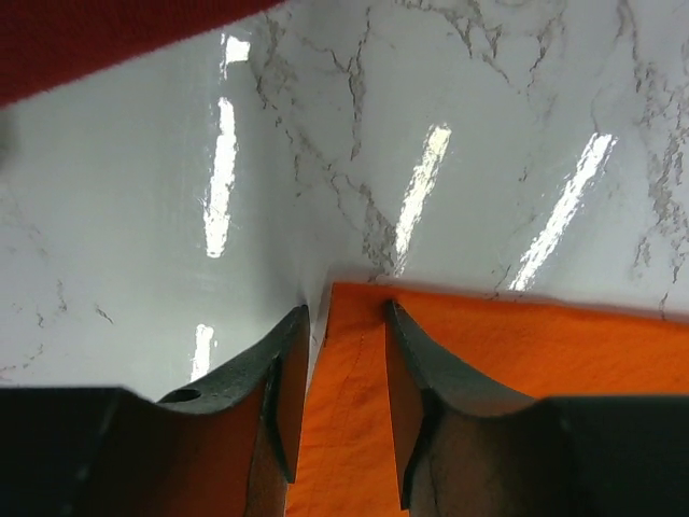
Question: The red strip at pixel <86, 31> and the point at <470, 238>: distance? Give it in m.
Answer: Close to 0.119 m.

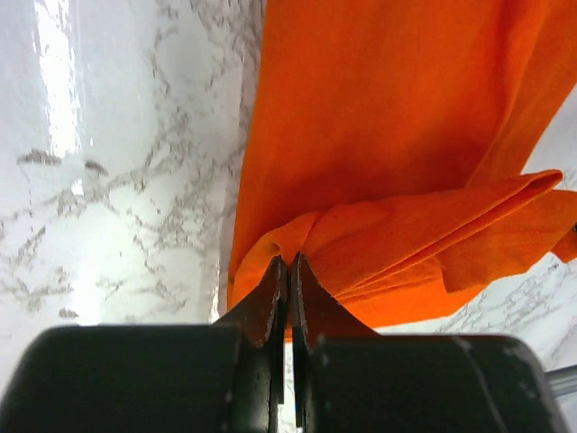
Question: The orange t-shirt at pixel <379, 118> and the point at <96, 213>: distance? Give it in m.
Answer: Close to 0.137 m.

